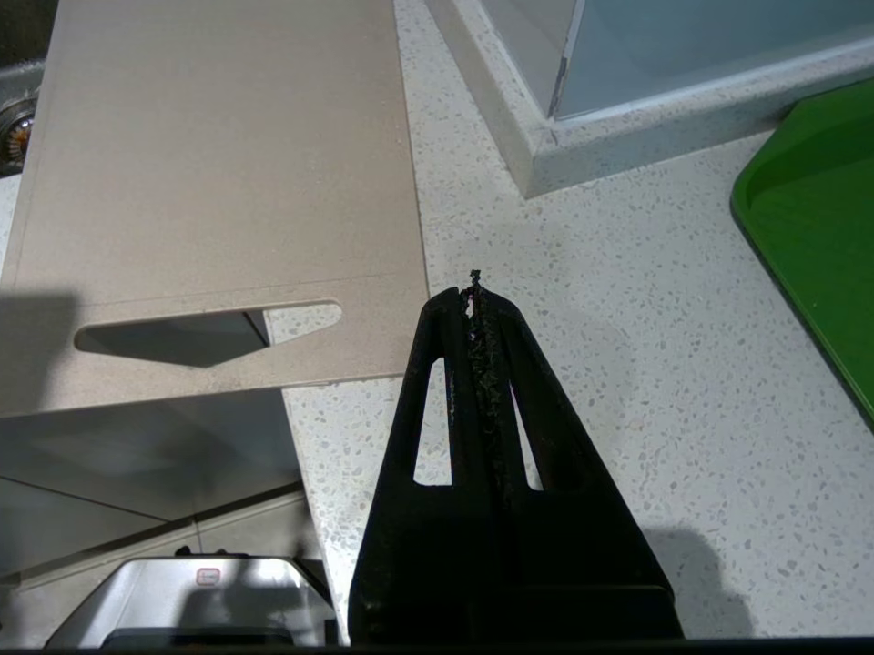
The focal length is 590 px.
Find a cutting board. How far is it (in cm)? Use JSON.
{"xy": [211, 165], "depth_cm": 38.8}
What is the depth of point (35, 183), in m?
0.385
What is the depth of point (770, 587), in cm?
28.3
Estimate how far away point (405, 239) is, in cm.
36.3
